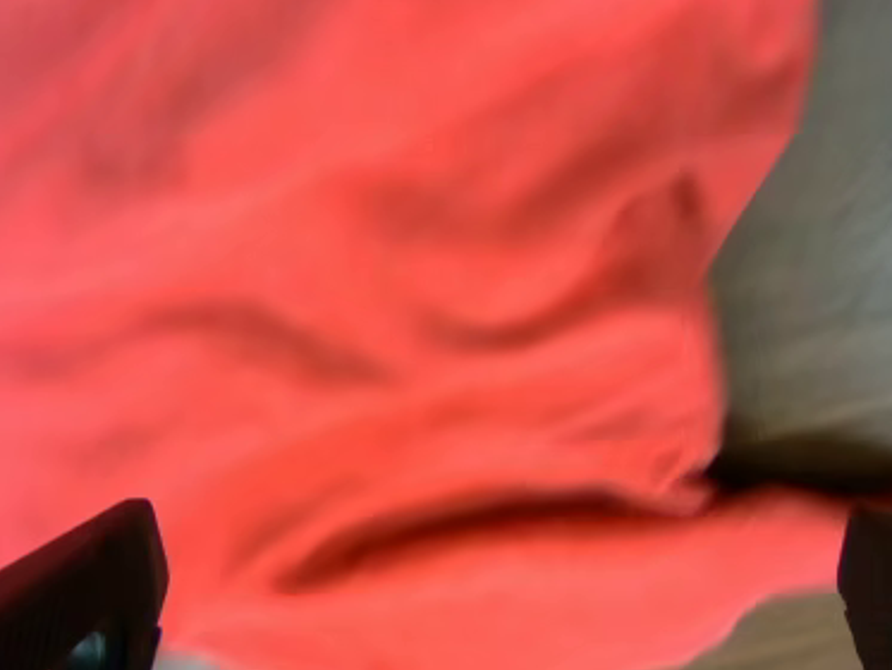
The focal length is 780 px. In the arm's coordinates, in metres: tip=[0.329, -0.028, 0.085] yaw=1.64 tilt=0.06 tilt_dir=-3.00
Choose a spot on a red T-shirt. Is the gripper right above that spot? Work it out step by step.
Red T-shirt: pixel (278, 118)
Going straight down, the gripper lands at: (522, 262)
Offset right in the picture: about -0.054 m
Offset up in the picture: about 0.033 m
Picture right, in the arm's axes = (cos(yaw), sin(yaw)) = (cos(1.64), sin(1.64)) = (-0.069, 0.998)
Picture up, in the arm's axes = (-sin(yaw), cos(yaw)) = (-0.998, -0.069)
Move = offset right * picture right + offset up * picture up = -0.054 * (-0.069, 0.998) + 0.033 * (-0.998, -0.069) = (-0.029, -0.056) m
New position = tip + move = (0.329, -0.028) + (-0.029, -0.056) = (0.300, -0.084) m
Distance to move = sqrt((-0.029)^2 + (-0.056)^2) = 0.063 m
Lined up (within 0.02 m)? 0.063 >= 0.02, so no
